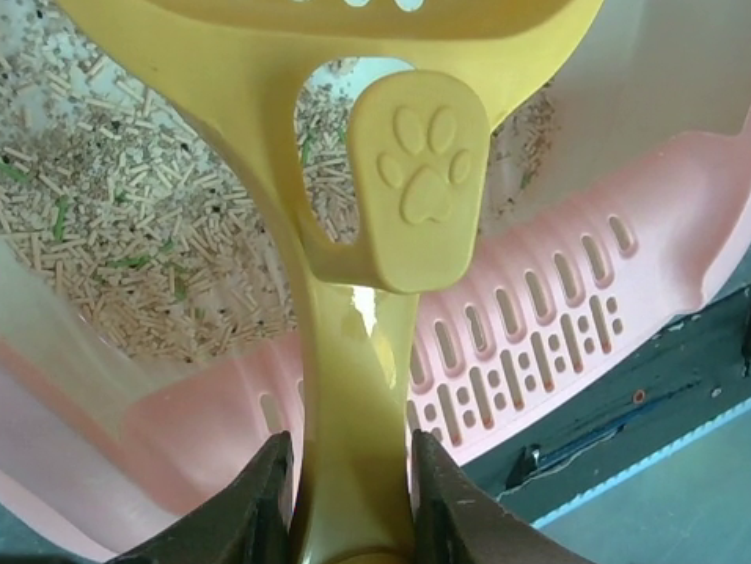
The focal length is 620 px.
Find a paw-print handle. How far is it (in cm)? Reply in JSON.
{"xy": [418, 137], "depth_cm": 8.5}
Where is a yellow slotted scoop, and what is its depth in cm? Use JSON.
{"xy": [233, 58], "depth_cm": 8.7}
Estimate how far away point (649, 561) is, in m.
0.56
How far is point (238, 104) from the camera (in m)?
0.09
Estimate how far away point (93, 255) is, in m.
0.22
